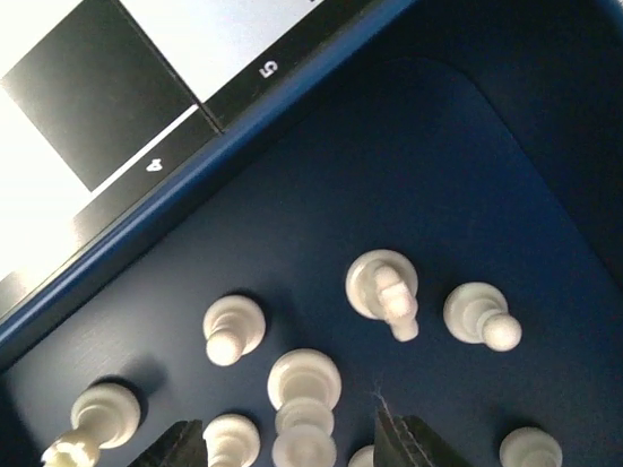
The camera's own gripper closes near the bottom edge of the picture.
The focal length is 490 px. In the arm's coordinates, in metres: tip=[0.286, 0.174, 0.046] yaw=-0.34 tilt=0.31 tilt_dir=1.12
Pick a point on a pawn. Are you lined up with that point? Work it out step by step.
Pawn: pixel (481, 322)
Spot straight below the gripper: (300, 436)
Error right in the image: about 0.042 m
Error up in the image: about 0.019 m
Image right, in the arm's axes = (cos(yaw), sin(yaw)) = (cos(-0.34), sin(-0.34)) = (0.943, -0.333)
Image up, in the arm's axes = (-sin(yaw), cos(yaw)) = (0.333, 0.943)
Move = error right * image right + error up * image up = 0.042 * (0.943, -0.333) + 0.019 * (0.333, 0.943) = (0.046, 0.004) m
Target = tip + move = (0.286, 0.174) + (0.046, 0.004) = (0.332, 0.178) m
Length of the move = sqrt(0.046^2 + 0.004^2) = 0.046 m
Lined up (within 0.02 m)? 0.046 >= 0.02, so no
